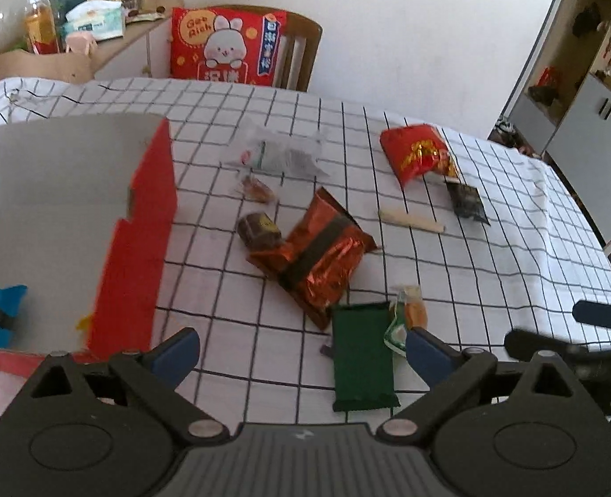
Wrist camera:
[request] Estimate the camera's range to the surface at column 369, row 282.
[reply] 31 centimetres.
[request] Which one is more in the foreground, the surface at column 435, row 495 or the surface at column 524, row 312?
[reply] The surface at column 435, row 495.
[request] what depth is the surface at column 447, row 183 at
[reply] 41 centimetres.
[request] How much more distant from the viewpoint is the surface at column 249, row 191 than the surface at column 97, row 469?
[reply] 31 centimetres.
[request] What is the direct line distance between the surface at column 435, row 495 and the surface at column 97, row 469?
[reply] 6 centimetres.
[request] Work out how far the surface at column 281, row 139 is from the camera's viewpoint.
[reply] 36 centimetres.
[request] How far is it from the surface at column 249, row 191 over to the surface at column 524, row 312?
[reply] 34 centimetres.
